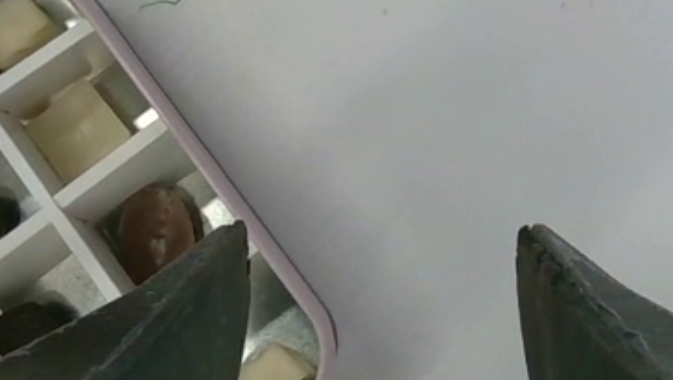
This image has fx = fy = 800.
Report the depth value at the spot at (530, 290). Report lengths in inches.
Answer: 5.3 inches
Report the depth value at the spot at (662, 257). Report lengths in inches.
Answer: 11.3 inches
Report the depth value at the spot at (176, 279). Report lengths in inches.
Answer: 4.5 inches
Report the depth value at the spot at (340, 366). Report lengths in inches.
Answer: 11.2 inches
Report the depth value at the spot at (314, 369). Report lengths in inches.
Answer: 10.2 inches
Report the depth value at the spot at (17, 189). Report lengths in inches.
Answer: 11.2 inches
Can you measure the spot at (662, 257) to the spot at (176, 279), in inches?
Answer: 8.8 inches
